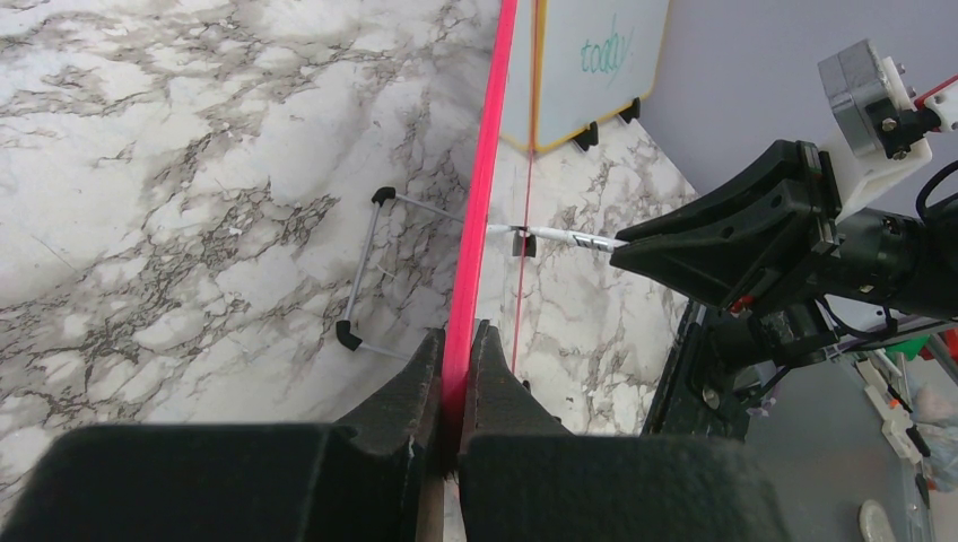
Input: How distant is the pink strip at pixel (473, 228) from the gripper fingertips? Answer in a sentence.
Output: I estimate 1.5 inches.
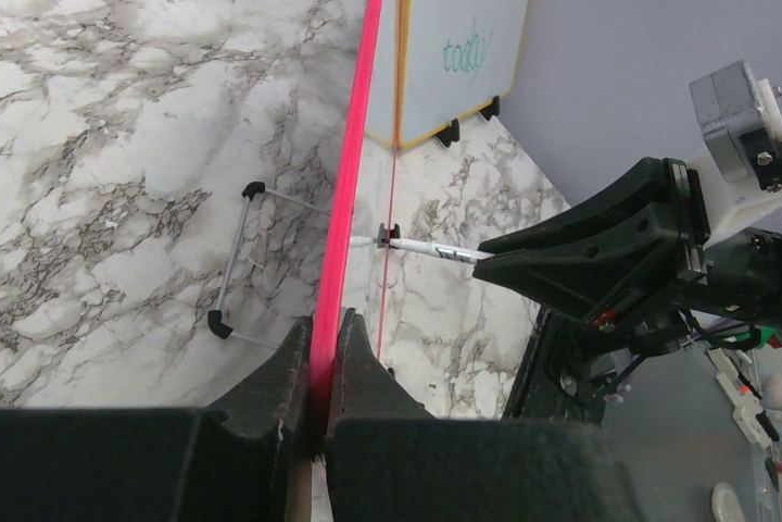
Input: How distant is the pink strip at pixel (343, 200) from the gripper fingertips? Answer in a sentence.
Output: I estimate 1.6 inches.
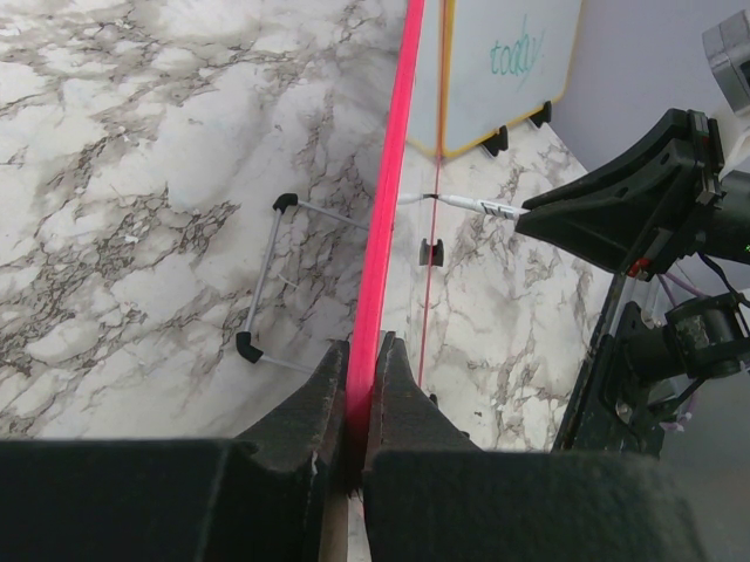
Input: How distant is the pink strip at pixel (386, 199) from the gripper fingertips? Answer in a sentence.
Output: I estimate 1.8 inches.
